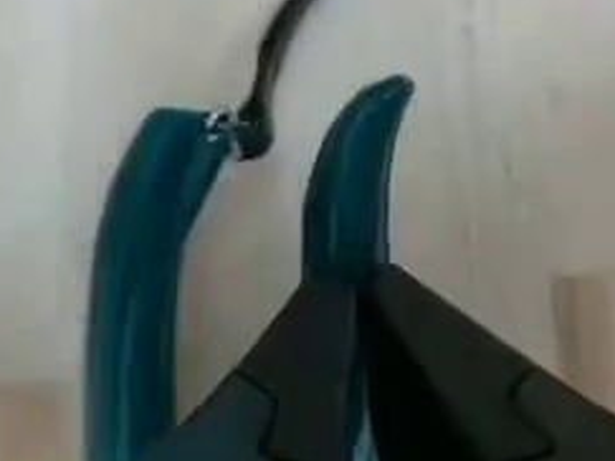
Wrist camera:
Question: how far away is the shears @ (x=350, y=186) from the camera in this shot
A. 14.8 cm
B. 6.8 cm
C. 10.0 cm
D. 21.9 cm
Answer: A

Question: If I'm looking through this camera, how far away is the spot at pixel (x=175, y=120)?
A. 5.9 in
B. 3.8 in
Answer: A

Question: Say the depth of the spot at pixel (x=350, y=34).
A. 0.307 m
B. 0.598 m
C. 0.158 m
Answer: C

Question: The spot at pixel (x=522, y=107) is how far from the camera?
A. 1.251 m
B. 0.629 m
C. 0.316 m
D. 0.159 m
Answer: D

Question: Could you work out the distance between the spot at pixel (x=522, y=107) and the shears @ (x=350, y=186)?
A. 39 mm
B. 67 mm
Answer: A

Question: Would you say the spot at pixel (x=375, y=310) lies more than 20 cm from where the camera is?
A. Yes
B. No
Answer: B

